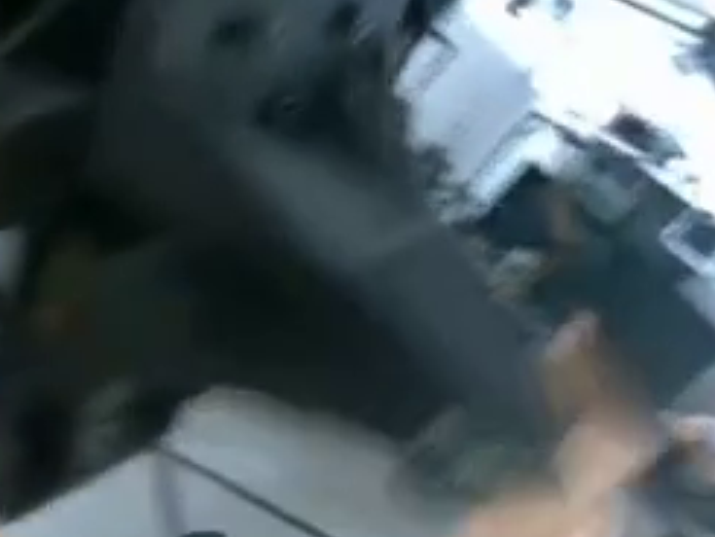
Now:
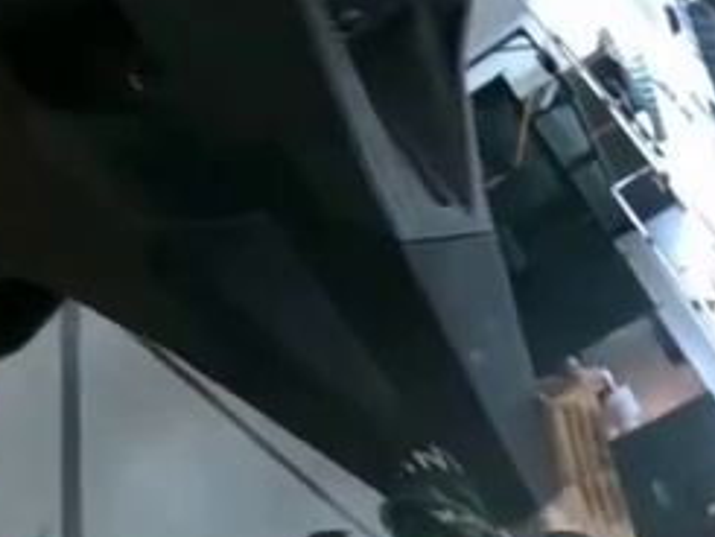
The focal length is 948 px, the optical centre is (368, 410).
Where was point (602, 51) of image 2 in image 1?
[622, 113]
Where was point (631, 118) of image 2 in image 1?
[663, 167]
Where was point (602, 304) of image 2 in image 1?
[682, 353]
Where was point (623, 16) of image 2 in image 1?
[634, 79]
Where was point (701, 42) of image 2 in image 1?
out of view
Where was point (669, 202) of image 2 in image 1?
out of view
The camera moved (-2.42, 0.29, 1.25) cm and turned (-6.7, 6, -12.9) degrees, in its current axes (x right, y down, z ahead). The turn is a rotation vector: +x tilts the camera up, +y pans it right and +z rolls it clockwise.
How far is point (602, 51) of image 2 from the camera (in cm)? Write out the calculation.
Match in image 1: (622, 113)
Lens distortion: small
Without the rotation = (622, 113) rotated by (6.7, -6, 12.9) degrees = (600, 52)
Disparity in x = 600 - 602 = -2 px, too small to triangulate
Depth by eye ~ 466.9 cm
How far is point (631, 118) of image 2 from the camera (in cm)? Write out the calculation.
Match in image 1: (663, 167)
Lens distortion: small
Without the rotation = (663, 167) rotated by (6.7, -6, 12.9) degrees = (625, 117)
Disparity in x = 625 - 631 = -6 px, too small to triangulate
Depth by eye ~ 464.1 cm
